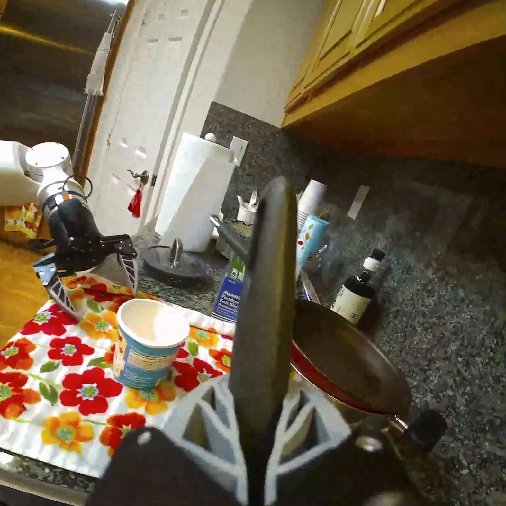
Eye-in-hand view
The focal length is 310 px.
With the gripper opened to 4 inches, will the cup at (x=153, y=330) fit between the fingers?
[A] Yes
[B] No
A
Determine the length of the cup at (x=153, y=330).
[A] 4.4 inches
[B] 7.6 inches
A
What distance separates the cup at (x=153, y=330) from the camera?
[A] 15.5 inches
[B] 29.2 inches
A
